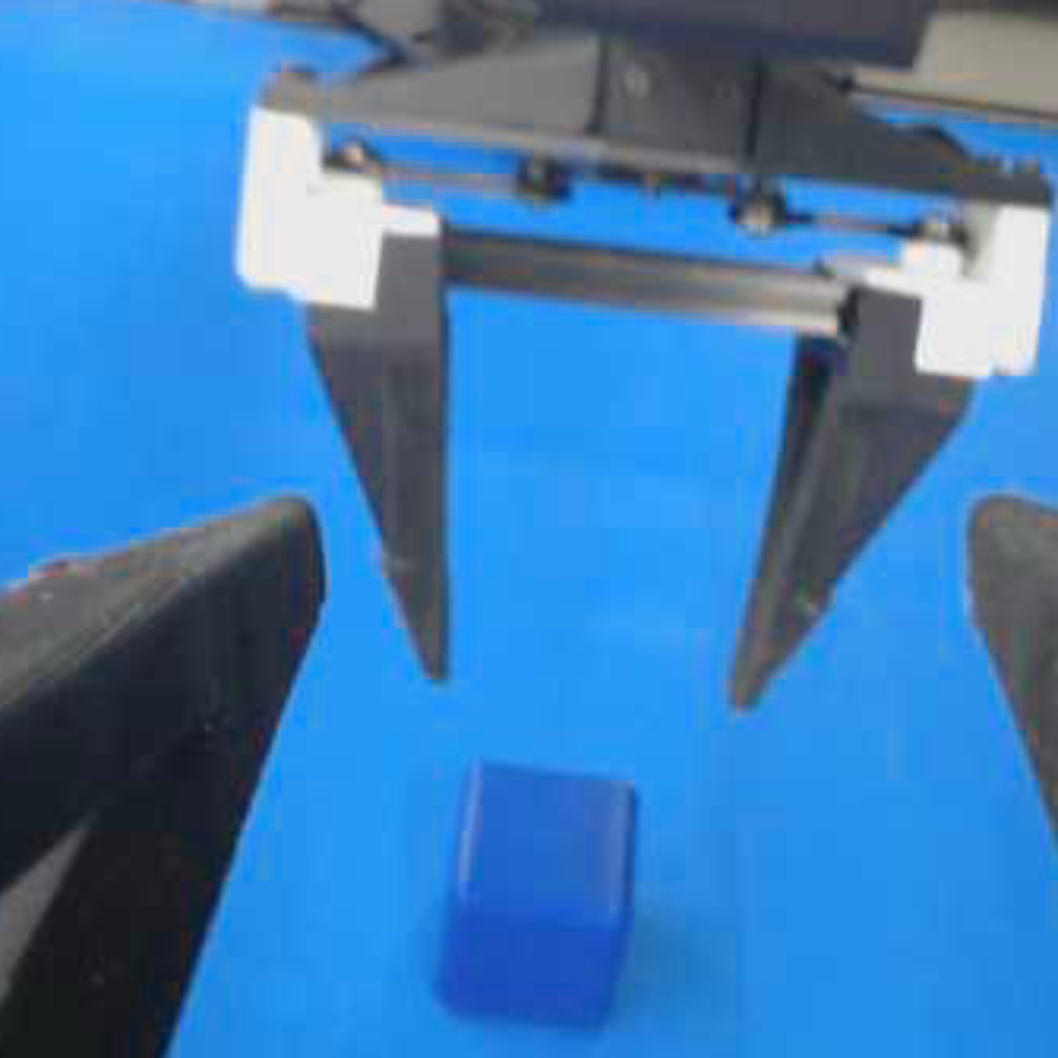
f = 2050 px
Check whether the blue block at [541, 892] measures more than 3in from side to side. no
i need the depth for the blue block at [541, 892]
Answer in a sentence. Seen from the camera, the blue block at [541, 892] lies at a depth of 16.6in.
